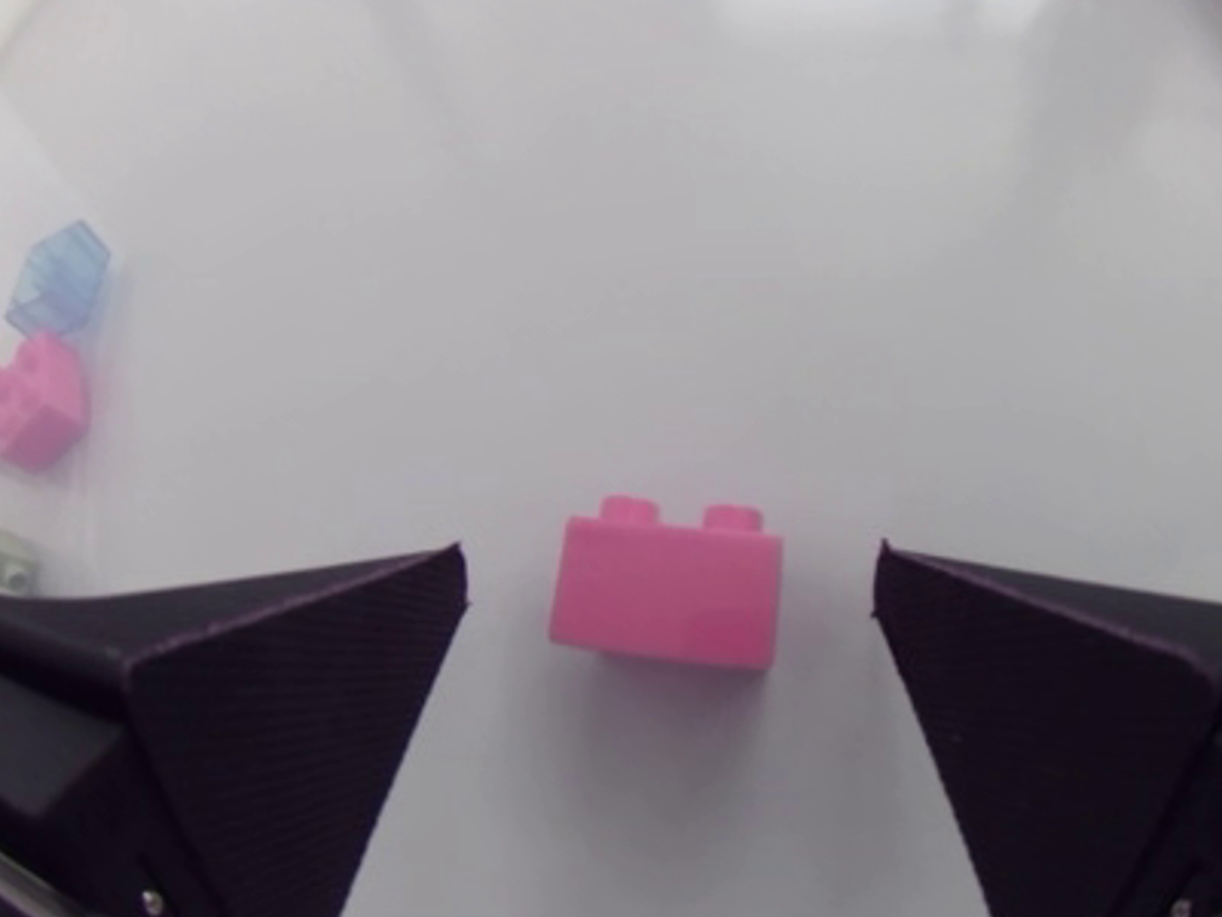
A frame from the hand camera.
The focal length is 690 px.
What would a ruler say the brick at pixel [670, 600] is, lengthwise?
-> 3.1 centimeters
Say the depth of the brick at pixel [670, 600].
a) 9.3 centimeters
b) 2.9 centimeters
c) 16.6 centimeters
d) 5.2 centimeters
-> a) 9.3 centimeters
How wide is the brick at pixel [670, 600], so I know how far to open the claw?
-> 2.0 centimeters
